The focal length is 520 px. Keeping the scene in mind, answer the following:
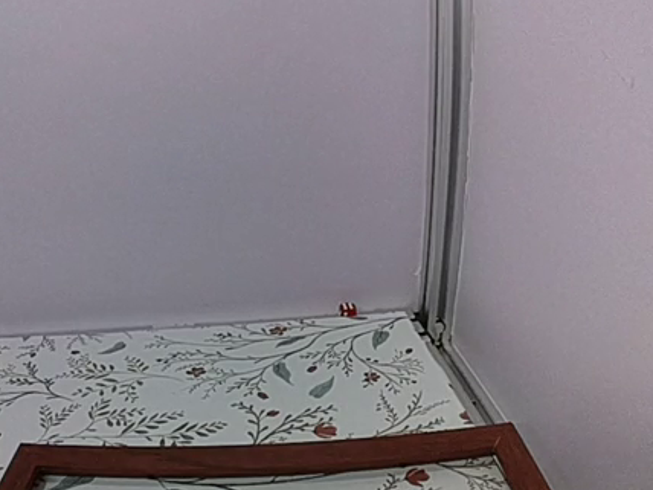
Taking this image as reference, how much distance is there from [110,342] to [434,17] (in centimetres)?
42.6

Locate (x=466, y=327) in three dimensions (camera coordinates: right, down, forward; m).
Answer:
(0.136, 0.079, 0.489)

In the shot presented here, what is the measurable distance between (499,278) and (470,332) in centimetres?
8.1

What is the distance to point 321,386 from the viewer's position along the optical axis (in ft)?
1.285

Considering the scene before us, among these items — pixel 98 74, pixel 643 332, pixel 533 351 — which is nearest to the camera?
pixel 643 332

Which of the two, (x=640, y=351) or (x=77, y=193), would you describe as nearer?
(x=640, y=351)

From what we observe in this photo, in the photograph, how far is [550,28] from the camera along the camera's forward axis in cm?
31.8

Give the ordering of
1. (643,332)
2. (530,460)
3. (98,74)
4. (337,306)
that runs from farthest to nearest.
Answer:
1. (337,306)
2. (98,74)
3. (530,460)
4. (643,332)

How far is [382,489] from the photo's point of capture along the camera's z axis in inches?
11.35

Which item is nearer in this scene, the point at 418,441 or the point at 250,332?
the point at 418,441

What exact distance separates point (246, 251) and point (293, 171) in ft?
0.291

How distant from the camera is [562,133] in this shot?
0.321 m

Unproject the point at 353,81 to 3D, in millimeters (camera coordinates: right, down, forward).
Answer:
(25, -150, 463)

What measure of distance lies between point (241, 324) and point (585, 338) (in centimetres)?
30.6

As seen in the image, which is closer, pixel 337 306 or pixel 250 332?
pixel 250 332

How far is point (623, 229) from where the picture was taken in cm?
26.5

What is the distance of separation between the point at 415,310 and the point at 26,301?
0.410 m

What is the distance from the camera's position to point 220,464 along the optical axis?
0.948 feet

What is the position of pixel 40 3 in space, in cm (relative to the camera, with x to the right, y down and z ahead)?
(-25.3, -22.3, 38.7)

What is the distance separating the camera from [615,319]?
0.890ft

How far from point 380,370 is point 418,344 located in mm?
55

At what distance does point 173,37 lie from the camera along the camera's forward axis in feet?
1.384

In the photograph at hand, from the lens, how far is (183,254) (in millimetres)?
487
